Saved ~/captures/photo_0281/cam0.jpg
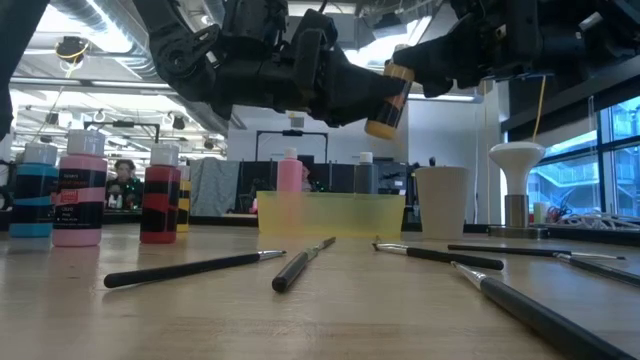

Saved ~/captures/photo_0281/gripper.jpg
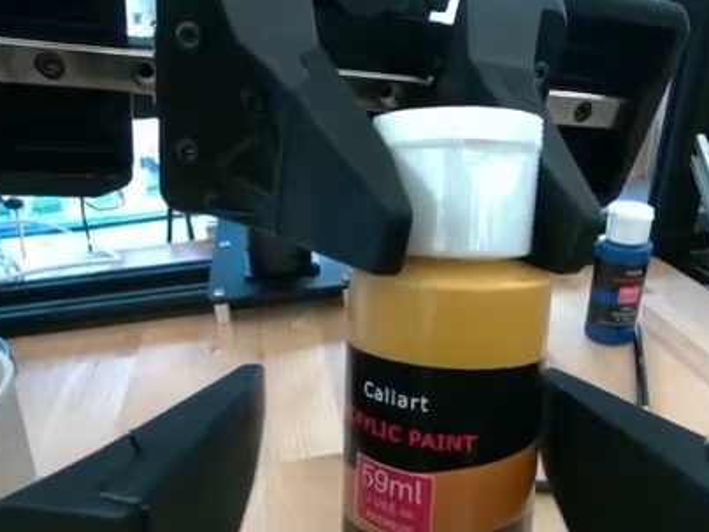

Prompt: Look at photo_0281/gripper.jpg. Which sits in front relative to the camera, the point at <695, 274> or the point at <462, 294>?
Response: the point at <462, 294>

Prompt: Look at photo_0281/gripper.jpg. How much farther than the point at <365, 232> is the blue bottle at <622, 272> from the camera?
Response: 29.7 centimeters

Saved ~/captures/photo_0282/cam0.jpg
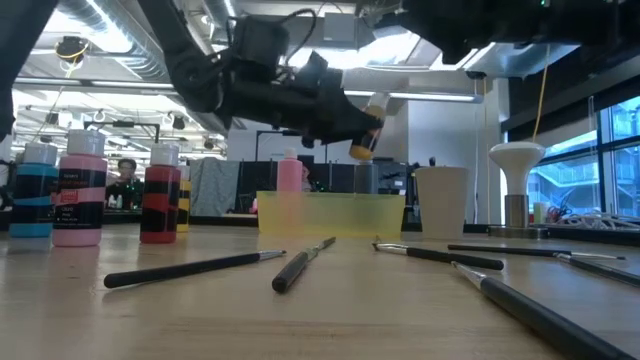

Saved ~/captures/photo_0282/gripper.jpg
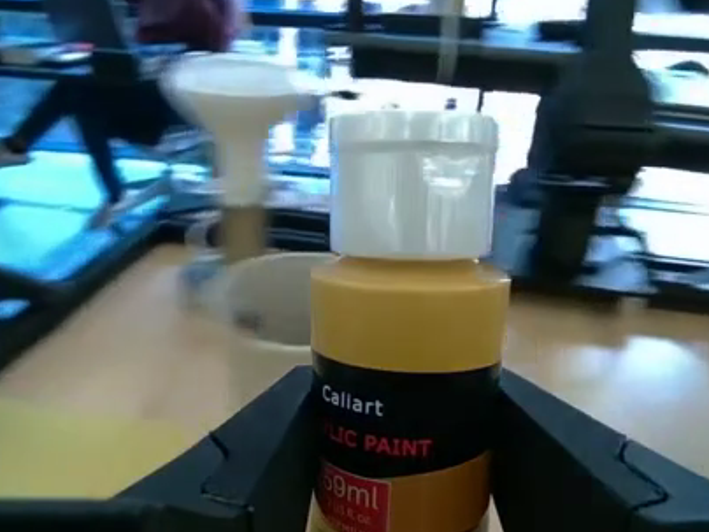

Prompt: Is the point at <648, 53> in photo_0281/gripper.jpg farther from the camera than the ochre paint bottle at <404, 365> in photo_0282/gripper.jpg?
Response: yep

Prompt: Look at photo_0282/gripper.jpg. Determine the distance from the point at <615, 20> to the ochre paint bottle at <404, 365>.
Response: 43.2 centimeters

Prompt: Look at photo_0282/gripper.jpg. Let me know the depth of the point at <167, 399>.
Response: 33.8 centimeters

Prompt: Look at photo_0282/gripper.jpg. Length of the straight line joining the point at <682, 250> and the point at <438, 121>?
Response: 53.7 centimeters

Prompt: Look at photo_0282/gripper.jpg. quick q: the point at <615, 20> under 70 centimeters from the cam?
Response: yep

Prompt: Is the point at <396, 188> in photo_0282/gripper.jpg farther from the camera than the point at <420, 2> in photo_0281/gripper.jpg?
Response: nope

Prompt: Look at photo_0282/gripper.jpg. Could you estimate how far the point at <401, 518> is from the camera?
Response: 8.5 centimeters

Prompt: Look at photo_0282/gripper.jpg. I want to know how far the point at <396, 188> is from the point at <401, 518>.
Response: 5.0 centimeters

